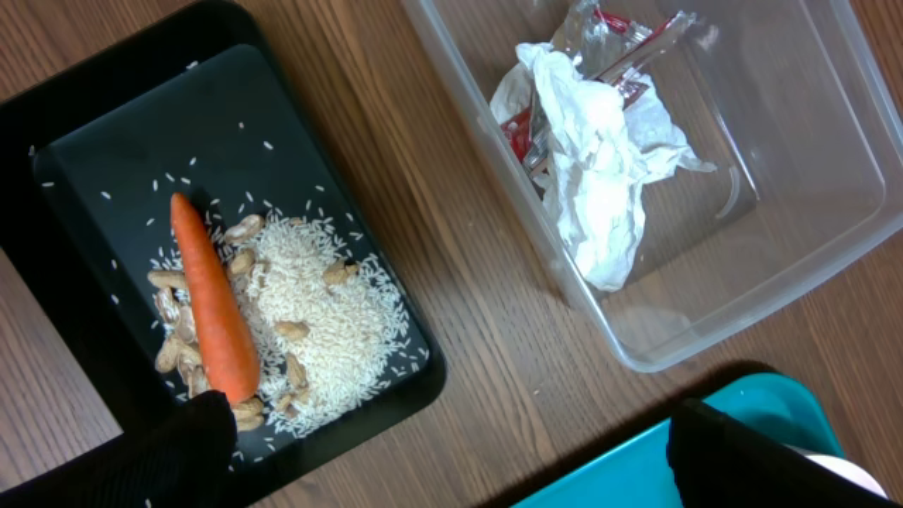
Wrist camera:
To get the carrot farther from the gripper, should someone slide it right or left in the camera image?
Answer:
left
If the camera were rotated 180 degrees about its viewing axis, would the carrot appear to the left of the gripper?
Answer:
no
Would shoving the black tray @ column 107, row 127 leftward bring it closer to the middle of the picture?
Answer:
no
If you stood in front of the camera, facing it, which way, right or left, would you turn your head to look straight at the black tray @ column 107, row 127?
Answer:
right
